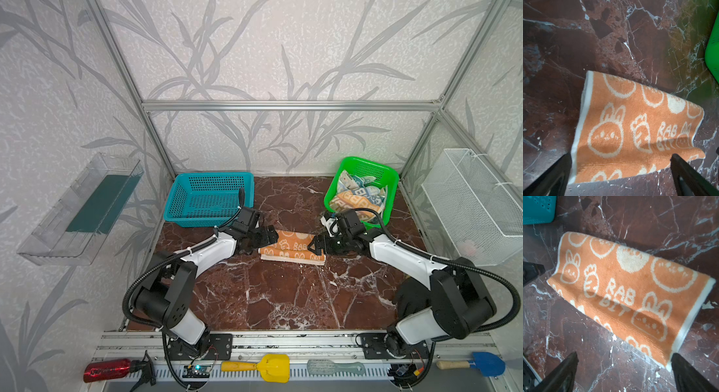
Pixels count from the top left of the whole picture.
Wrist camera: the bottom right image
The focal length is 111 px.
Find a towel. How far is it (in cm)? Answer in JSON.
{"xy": [631, 291], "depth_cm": 15.7}
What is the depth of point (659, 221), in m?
0.153
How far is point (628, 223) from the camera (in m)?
0.176
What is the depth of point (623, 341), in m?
0.185
